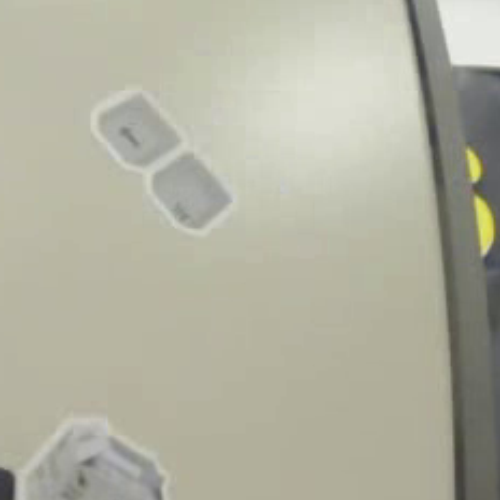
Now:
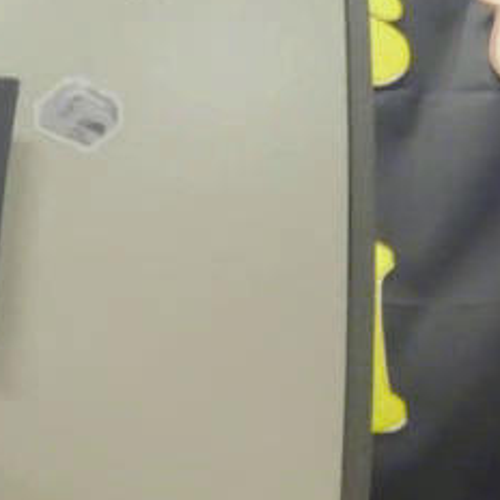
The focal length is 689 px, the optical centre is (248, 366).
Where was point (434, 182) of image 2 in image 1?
out of view
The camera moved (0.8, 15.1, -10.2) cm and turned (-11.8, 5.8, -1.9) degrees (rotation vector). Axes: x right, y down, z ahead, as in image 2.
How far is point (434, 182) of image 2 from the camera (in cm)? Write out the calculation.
Same point in image 1: out of view, so can't triangulate
Estimated depth ≈ 90.9 cm
